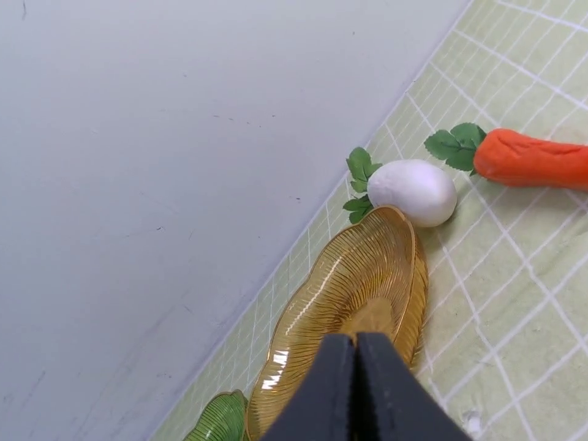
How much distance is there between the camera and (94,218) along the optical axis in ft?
2.763

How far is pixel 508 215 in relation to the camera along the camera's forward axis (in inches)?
15.16

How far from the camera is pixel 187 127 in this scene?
77.9 cm

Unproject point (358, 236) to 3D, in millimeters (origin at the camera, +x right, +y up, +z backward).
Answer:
(62, -15, -533)

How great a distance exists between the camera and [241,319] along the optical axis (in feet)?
2.913

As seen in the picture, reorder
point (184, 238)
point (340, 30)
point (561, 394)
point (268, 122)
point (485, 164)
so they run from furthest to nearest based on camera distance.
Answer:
point (184, 238) > point (268, 122) > point (340, 30) > point (485, 164) > point (561, 394)

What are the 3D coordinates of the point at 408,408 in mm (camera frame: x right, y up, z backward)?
(17, -29, -83)

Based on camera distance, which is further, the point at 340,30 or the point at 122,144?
the point at 122,144

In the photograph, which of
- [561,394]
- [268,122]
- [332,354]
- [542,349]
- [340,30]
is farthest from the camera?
[268,122]

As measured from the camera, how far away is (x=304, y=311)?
1.838 feet

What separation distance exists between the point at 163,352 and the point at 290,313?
1.523ft

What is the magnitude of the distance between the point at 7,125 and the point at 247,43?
341 mm

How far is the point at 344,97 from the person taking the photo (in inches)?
29.88

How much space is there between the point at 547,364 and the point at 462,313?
0.301ft

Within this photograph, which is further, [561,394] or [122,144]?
[122,144]

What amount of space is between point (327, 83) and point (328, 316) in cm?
34.4

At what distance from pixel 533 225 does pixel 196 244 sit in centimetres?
59.5

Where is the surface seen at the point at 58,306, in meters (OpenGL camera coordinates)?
(-0.371, -0.137, -0.912)

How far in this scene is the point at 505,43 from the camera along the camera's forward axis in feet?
1.757

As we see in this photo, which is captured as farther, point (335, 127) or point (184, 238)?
point (184, 238)

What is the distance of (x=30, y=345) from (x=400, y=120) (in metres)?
0.700

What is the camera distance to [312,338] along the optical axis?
0.550 m

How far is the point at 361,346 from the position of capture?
4.18 inches
